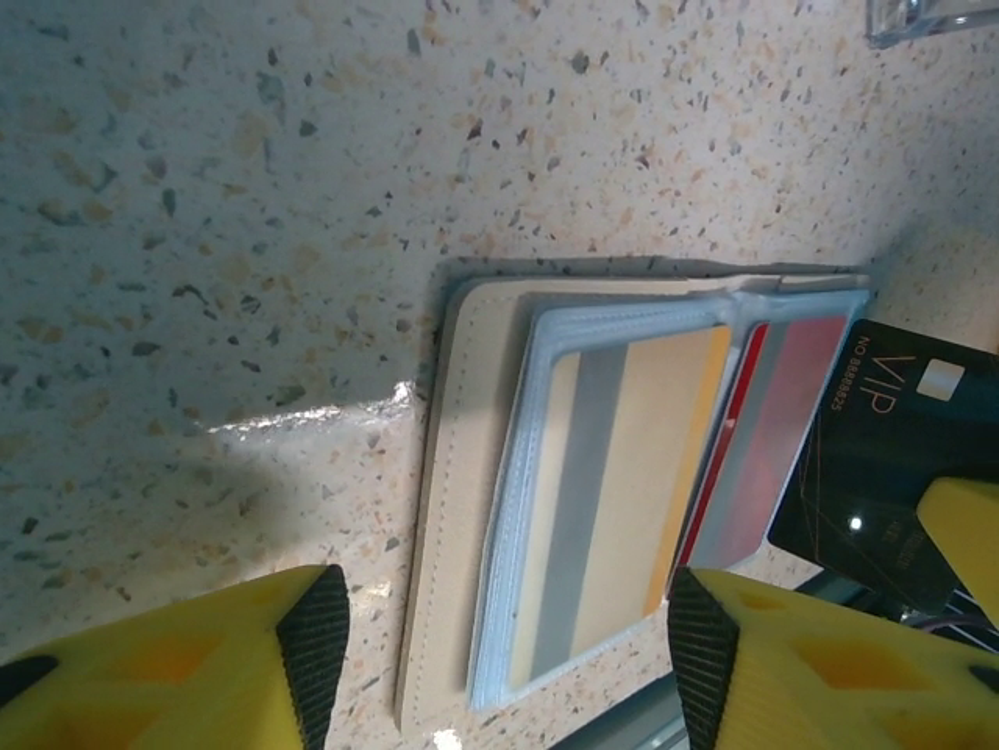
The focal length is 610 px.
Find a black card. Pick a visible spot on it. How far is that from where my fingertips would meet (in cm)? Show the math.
Where the fingertips would meet: at (507, 597), depth ≈ 9.3 cm
Black card: at (882, 446), depth ≈ 19.0 cm
Ahead = object depth - fingertip depth = 19.0 - 9.3 = 9.7 cm
Right of the fingertips ≈ 11.9 cm
Down from the fingertips ≈ -1.2 cm
Straight-line distance = sqrt(ahead^2 + right^2 + down^2) = sqrt(9.7^2 + 11.9^2 + (-1.2)^2) = 15.4 cm
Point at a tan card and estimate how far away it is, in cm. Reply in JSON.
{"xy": [648, 453], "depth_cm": 14.0}
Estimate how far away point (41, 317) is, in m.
0.07
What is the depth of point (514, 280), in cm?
10.3
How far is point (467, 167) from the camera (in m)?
0.09
